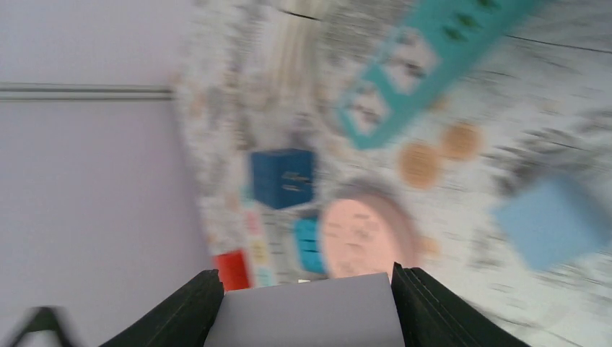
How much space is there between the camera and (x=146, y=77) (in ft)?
2.514

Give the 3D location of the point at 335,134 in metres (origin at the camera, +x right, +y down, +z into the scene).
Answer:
(0.030, -0.044, 0.327)

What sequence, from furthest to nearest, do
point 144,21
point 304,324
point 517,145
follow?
point 144,21
point 517,145
point 304,324

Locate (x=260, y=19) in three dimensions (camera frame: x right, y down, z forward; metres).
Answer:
(-0.063, -0.210, 0.413)

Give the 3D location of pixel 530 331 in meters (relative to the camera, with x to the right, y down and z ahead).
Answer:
(0.147, 0.102, 0.202)

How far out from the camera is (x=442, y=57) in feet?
0.633

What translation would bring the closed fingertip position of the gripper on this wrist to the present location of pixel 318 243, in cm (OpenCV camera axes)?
(1.1, 4.3, 25.8)

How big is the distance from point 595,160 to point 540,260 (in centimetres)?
6.1

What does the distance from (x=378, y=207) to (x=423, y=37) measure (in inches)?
5.33

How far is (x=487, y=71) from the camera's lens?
0.201 m

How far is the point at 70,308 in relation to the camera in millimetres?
606

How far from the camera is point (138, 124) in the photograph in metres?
0.778

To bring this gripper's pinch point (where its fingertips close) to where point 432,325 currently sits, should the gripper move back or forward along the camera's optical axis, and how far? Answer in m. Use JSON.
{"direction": "back", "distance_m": 0.025}

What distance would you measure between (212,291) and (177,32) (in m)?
0.698

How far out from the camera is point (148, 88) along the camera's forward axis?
80.0 centimetres

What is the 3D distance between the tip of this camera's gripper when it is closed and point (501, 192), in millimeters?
170

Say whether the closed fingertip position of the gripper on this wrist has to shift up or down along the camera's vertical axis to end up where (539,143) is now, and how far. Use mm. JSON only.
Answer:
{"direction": "up", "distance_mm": 54}

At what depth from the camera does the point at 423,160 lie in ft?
0.815

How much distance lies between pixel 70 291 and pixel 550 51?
0.812m

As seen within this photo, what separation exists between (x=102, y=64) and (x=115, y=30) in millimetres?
121

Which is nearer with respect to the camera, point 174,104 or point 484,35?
point 484,35

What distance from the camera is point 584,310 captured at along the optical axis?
0.586 ft

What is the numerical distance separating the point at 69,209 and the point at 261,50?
55.4cm

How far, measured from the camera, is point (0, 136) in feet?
2.056

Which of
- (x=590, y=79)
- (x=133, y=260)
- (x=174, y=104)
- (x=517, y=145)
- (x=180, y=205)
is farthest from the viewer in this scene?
(x=174, y=104)

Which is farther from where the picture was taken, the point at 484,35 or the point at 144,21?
the point at 144,21
